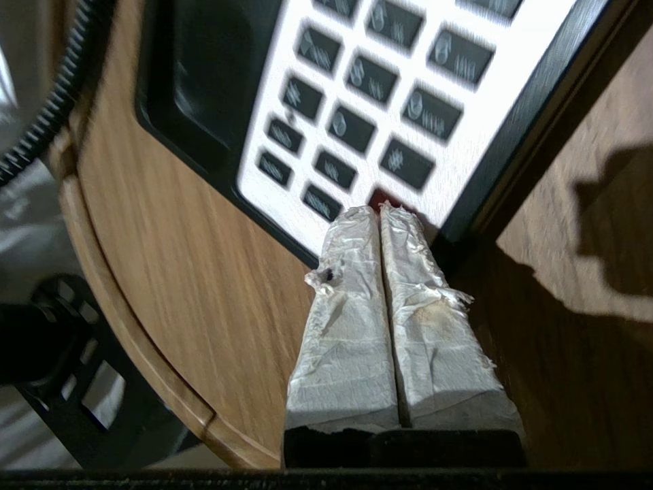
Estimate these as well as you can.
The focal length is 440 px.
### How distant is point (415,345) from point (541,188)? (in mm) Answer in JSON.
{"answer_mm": 83}

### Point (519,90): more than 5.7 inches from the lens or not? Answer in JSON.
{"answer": false}

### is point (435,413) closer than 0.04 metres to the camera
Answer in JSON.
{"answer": false}

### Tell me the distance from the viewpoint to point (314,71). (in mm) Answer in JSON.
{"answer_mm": 130}

